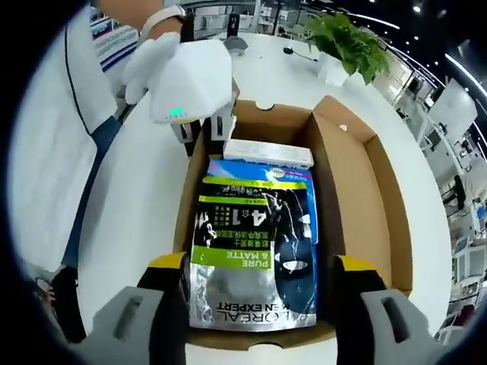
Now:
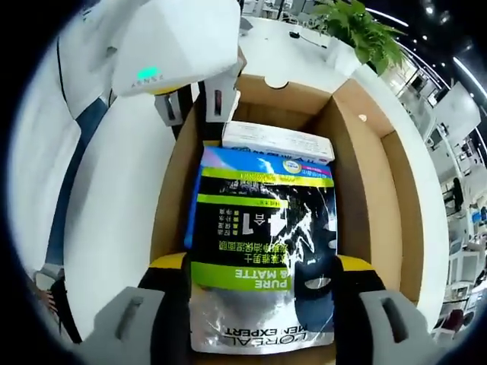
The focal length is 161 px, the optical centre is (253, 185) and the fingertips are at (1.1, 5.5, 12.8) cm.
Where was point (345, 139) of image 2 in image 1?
[322, 148]
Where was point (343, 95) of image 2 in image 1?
[322, 110]
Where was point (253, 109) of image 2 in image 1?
[248, 127]
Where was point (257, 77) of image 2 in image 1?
[249, 102]
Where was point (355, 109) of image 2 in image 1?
[335, 121]
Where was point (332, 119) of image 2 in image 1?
[313, 130]
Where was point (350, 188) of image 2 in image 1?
[327, 188]
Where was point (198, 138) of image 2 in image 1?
[206, 153]
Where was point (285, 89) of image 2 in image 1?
[272, 110]
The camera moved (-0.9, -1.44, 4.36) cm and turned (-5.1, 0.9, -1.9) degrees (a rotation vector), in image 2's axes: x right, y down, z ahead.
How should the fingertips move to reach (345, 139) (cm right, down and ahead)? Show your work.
Same point in image 1: (322, 148)
Lens distortion: too large to triangulate
Depth by eye ≈ 14.4 cm
Right of the camera ≈ 9.6 cm
Down from the camera ≈ -4.8 cm
Offset = (right, down, depth) - fingertips = (9.6, -4.8, 14.4) - (1.1, 5.5, 12.8) = (8.5, -10.3, 1.6) cm
Between the fingers? no
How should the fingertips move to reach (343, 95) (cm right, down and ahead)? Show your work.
Same point in image 1: (322, 110)
Lens distortion: too large to triangulate
Depth by eye ≈ 16.4 cm
Right of the camera ≈ 11.9 cm
Down from the camera ≈ -11.9 cm
Offset = (right, down, depth) - fingertips = (11.9, -11.9, 16.4) - (1.1, 5.5, 12.8) = (10.8, -17.4, 3.6) cm
Between the fingers? no
